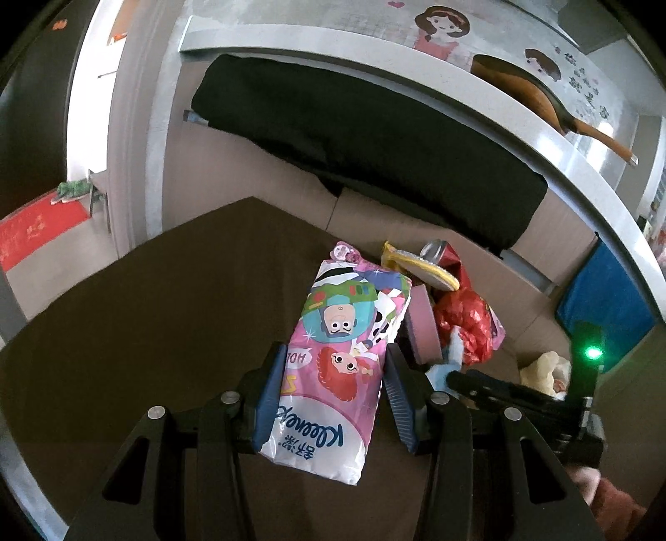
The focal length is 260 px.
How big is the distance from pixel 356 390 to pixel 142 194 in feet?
2.338

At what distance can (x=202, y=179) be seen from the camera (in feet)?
1.646

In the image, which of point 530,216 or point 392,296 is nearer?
point 392,296

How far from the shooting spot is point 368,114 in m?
0.312

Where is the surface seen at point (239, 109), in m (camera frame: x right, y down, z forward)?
(-0.169, -0.305, 0.357)

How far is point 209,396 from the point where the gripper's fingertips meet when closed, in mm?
118

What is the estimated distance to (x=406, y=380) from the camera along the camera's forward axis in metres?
0.086

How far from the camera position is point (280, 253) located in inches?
13.65

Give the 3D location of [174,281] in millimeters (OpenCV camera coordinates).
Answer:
(-172, 0, 238)

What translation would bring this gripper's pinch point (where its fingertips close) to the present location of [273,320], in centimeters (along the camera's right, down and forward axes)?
(-6.2, 0.6, 12.3)

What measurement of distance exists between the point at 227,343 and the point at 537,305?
19.63 inches

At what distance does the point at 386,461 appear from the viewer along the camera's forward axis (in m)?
0.175

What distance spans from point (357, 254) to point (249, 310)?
0.175 meters

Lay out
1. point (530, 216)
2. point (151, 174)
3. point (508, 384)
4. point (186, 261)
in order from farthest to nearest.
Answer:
point (151, 174) → point (530, 216) → point (186, 261) → point (508, 384)

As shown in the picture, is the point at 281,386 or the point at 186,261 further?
the point at 186,261

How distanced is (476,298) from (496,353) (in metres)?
0.136

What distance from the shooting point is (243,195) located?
483 mm

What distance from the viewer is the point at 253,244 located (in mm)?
339

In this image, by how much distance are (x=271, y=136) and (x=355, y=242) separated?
238mm

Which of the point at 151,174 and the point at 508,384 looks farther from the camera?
the point at 151,174

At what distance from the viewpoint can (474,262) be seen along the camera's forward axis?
38.3cm

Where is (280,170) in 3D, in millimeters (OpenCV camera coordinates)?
(-97, -202, 430)

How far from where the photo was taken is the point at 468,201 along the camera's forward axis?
12.82 inches

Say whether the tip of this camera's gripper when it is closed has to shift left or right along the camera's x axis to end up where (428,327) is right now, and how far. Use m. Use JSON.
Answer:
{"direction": "right", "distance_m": 0.097}

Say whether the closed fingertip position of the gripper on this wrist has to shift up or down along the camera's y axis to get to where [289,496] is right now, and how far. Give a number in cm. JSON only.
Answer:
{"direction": "down", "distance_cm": 11.7}

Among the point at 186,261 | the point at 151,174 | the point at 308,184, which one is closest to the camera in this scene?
the point at 186,261

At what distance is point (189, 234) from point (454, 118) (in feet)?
1.373
